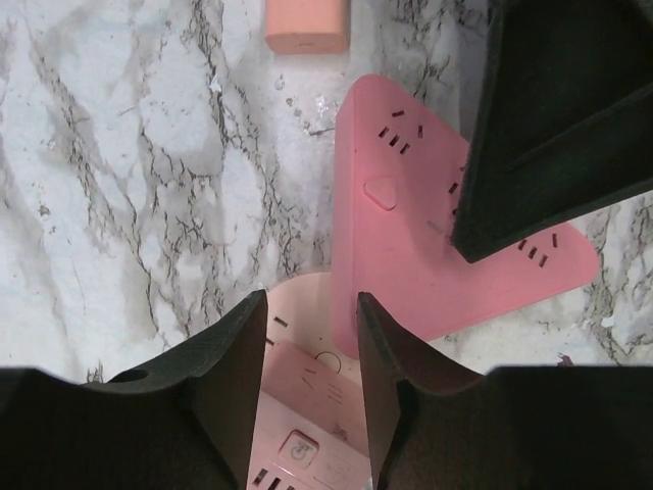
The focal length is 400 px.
Horizontally in the photo, is the path from the pink triangular power strip to the pink square socket cube @ (300, 26) to the right or to the left?
left

fingertips short of the pink triangular power strip after moving the gripper 9 cm forward? (Y/N)
N

in the picture, is the pink triangular power strip down or up relative to the pink square socket cube @ (300, 26)?
down

